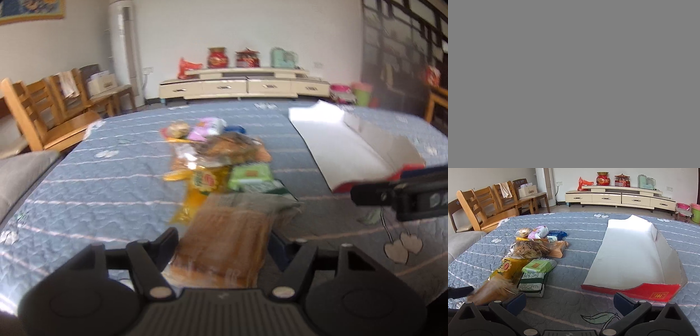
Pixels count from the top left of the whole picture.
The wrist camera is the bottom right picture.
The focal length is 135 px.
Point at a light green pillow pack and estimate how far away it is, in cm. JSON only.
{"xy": [540, 266], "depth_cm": 27.7}
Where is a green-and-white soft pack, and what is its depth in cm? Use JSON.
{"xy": [533, 283], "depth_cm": 23.8}
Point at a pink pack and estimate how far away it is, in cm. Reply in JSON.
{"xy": [538, 232], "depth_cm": 38.9}
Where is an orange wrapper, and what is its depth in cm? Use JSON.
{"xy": [560, 251], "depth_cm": 33.7}
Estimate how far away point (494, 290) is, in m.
0.182
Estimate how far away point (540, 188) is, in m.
2.647
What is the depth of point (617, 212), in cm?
226.8
